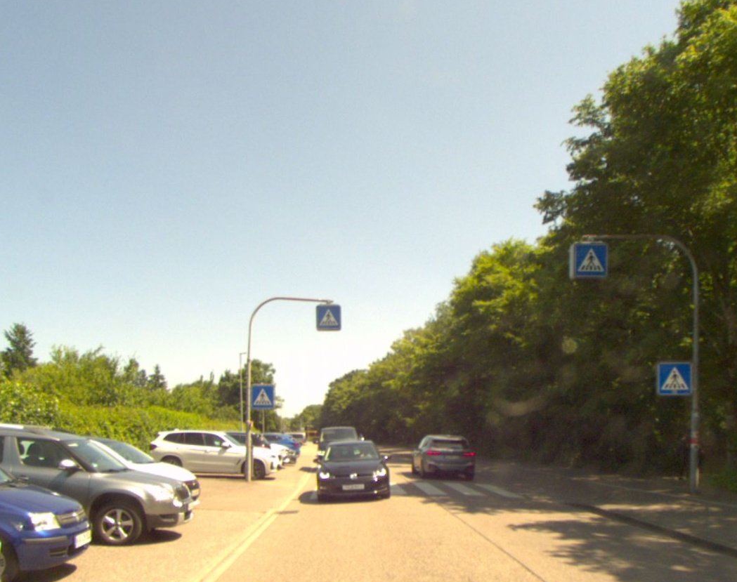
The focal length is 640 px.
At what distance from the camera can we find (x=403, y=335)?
6997 cm

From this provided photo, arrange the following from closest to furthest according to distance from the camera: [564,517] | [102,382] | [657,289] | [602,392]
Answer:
[564,517]
[657,289]
[602,392]
[102,382]

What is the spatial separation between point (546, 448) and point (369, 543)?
22.2 metres

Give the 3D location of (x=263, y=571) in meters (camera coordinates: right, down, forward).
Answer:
(-1.35, 3.56, 7.63)

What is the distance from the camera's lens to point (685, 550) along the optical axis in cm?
918

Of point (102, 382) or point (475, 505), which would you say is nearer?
point (475, 505)

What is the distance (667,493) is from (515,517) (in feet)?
20.0

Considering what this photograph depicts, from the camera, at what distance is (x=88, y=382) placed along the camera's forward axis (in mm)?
29855

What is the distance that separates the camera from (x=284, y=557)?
8.55 metres

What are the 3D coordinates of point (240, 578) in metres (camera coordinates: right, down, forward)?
(-1.57, 3.49, 7.23)

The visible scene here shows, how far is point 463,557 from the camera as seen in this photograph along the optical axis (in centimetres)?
820

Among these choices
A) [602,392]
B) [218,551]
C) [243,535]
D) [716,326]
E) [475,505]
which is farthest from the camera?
[602,392]

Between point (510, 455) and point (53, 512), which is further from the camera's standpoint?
point (510, 455)

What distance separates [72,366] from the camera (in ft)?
95.1

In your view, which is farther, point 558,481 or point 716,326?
point 558,481

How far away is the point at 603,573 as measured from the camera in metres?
7.35

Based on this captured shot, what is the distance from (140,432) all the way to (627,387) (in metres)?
18.7

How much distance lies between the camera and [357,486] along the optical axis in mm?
13903

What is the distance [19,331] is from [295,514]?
236ft

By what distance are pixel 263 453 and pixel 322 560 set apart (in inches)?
542

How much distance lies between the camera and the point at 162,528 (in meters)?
8.51

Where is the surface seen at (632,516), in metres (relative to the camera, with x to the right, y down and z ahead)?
(5.31, 4.48, 12.29)

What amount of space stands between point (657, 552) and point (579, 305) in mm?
14763
